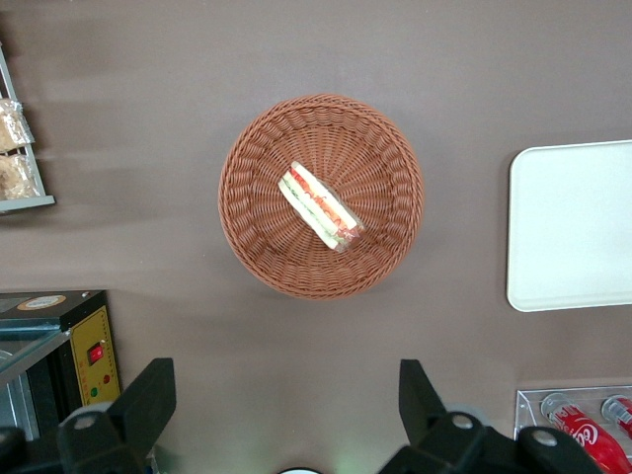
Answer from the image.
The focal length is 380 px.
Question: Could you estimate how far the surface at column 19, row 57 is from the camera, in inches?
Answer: Around 22.0 inches.

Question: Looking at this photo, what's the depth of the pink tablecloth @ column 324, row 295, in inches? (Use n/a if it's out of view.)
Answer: n/a

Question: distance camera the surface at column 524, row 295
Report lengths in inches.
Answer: That's 24.8 inches.

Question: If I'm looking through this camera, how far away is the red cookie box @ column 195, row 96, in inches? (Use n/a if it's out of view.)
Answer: n/a

